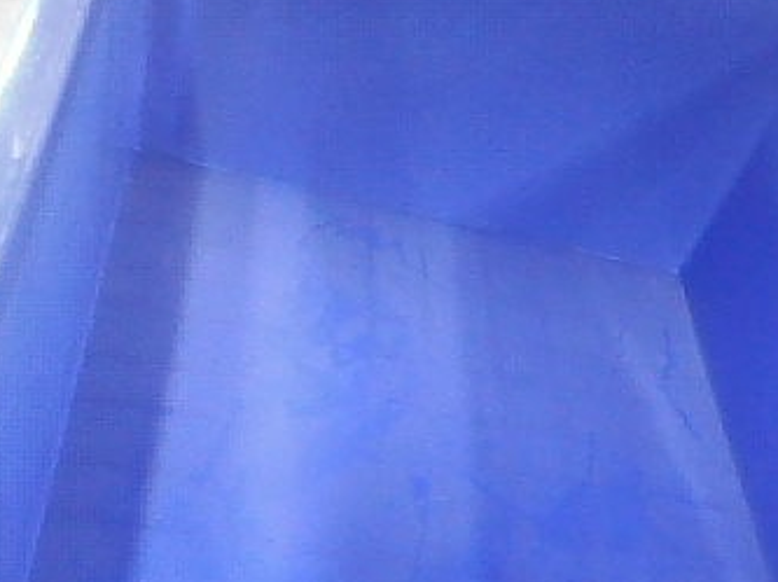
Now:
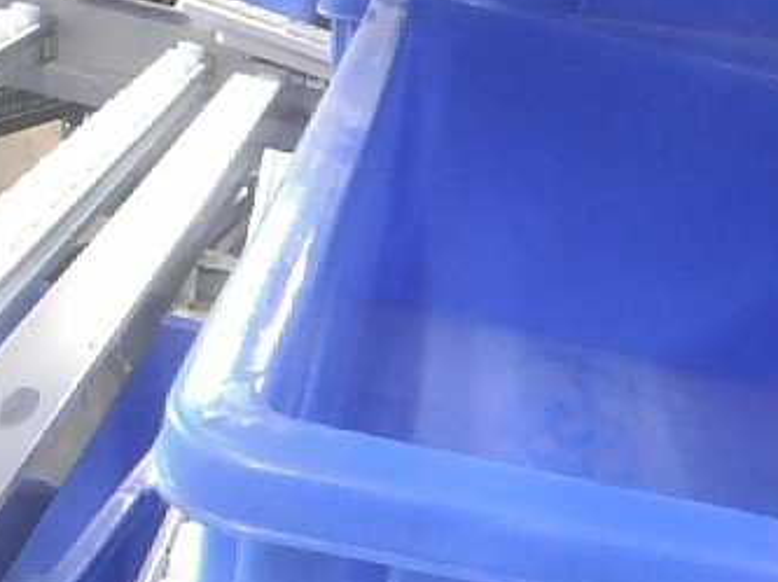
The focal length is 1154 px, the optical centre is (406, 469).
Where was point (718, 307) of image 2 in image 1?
[519, 173]
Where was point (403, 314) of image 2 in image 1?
[173, 178]
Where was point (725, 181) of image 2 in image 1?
[526, 41]
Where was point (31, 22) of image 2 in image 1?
out of view
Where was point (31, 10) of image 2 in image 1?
out of view
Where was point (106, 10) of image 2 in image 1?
out of view
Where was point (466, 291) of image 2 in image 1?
[244, 150]
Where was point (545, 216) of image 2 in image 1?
[328, 73]
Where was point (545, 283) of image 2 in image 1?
[332, 145]
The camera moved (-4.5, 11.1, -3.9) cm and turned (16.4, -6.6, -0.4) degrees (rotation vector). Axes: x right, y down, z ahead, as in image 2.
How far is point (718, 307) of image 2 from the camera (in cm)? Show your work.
Match in image 1: (519, 173)
Lens distortion: small
Without the rotation = (519, 173) rotated by (-16.4, 6.6, 0.4) degrees = (651, 509)
Shift in y = 509 - 307 = 202 px
Pixels from centre = 509 - 469 = 40 px
Depth = (focal length · move down - pixels from centre · move ahead) / shift = (1154 · 11.1 - 40 · (-3.9)) / 202 = (12809.4 - (-156)) / 202 = 12965.4 / 202 = 64.2 cm
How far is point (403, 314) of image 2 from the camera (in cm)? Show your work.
Match in image 1: (173, 178)
Lens distortion: small
Without the rotation = (173, 178) rotated by (-16.4, 6.6, 0.4) degrees = (315, 515)
Shift in y = 515 - 314 = 201 px
Pixels from centre = 515 - 469 = 46 px
Depth = (focal length · move down - pixels from centre · move ahead) / shift = (1154 · 11.1 - 46 · (-3.9)) / 201 = (12809.4 - (-179.4)) / 201 = 12988.8 / 201 = 64.6 cm
